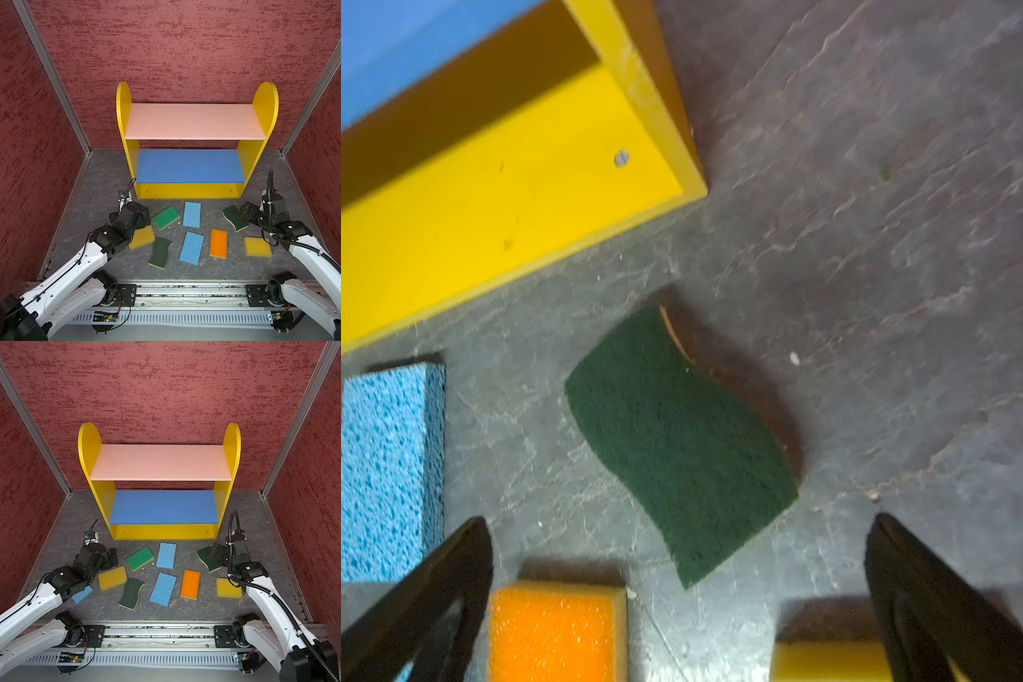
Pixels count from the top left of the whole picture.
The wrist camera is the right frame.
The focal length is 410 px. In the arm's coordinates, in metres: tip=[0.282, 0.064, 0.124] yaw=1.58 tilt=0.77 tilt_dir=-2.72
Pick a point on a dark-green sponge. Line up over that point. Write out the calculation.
Dark-green sponge: at (681, 442)
Spot straight below the gripper: (745, 480)
Offset right in the picture ≈ -0.031 m
Offset up in the picture ≈ 0.015 m
Picture right, in the arm's axes = (cos(yaw), sin(yaw)) = (cos(1.58), sin(1.58)) = (-0.009, 1.000)
Picture up, in the arm's axes = (-sin(yaw), cos(yaw)) = (-1.000, -0.009)
Move = offset right × picture right + offset up × picture up = -0.031 × (-0.009, 1.000) + 0.015 × (-1.000, -0.009) = (-0.015, -0.031) m
Goal = tip + move = (0.282, 0.064) + (-0.015, -0.031) = (0.267, 0.033) m
Length of the move = √((-0.015)² + (-0.031)²) = 0.034 m
Lined up before the move (within 0.02 m)? 0.034 ≥ 0.02, so no
